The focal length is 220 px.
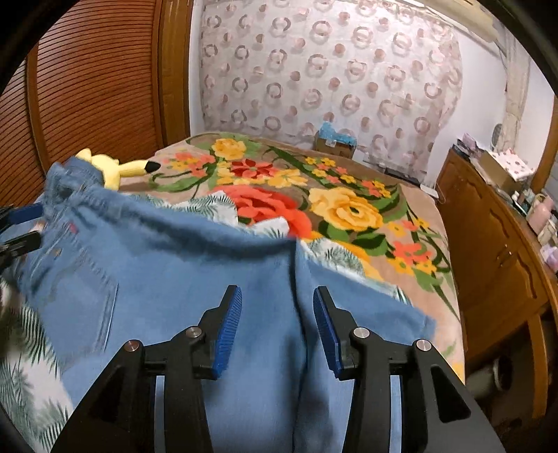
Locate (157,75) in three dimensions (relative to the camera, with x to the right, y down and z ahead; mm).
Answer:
(-612, -871, 796)

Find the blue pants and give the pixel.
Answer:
(181,265)

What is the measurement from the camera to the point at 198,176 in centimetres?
80.2

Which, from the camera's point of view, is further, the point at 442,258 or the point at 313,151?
the point at 313,151

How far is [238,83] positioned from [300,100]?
0.569 meters

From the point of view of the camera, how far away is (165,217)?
196 millimetres

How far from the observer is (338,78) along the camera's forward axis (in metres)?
1.317

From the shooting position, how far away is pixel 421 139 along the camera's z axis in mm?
1339

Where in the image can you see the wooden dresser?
[488, 237]

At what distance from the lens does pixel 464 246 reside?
1.028 m

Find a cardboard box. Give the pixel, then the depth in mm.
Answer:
[338,146], 1484 mm

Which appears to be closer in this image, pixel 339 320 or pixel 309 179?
pixel 339 320

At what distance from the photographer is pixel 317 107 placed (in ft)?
5.009

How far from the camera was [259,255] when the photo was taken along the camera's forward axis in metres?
0.186

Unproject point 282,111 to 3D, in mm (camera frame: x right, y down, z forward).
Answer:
(71, -1077, 1620)

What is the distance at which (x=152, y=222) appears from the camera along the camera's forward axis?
198 mm

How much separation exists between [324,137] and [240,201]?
118.0 cm

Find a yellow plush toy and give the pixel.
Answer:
(112,167)

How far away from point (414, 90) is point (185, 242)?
6.152 feet

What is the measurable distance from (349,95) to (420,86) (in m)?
0.600

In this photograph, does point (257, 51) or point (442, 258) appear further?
point (257, 51)

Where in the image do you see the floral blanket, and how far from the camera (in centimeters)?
(349, 209), 75.8 centimeters
